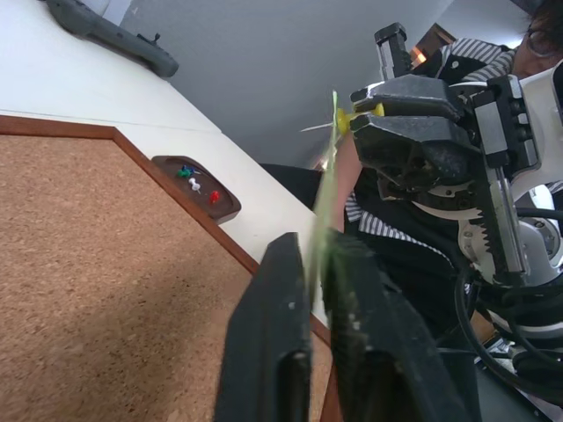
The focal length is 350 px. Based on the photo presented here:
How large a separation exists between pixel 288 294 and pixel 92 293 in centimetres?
14.1

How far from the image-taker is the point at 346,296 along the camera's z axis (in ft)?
0.22

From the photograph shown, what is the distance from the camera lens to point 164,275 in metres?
0.21

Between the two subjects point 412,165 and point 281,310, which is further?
point 412,165

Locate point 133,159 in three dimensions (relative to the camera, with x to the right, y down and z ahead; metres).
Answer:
(-0.130, -0.049, 0.301)

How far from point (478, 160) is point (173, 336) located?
168mm

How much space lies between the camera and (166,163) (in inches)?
13.57

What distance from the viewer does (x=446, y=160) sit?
0.12 m

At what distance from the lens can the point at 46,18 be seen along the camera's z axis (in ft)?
1.53

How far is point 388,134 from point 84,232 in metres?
0.18

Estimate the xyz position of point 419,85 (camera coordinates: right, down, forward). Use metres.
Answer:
(0.044, -0.041, 0.108)

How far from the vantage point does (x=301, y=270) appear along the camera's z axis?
0.247 feet

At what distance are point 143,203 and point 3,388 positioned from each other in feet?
0.52

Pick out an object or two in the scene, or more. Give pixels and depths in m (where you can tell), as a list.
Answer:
- yellow pushpin [342,117]
- tray [227,208]: 0.362 m

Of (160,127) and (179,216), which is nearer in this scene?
(179,216)

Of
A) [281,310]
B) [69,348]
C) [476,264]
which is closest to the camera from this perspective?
[281,310]

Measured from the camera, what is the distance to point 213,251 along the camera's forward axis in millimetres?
274

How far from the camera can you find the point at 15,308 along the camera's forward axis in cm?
13.9
